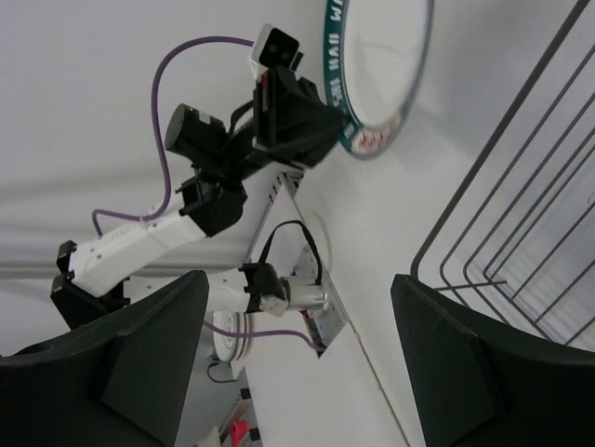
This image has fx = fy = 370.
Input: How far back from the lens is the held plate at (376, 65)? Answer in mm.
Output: About 278 mm from the camera.
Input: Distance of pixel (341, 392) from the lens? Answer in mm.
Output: Depth: 648 mm.
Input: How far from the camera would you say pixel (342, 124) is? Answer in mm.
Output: Roughly 328 mm.
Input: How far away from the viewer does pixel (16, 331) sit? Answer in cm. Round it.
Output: I'd say 97 cm.
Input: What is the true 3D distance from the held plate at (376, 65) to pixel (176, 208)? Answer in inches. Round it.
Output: Estimated: 12 in.
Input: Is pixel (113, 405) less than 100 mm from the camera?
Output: yes
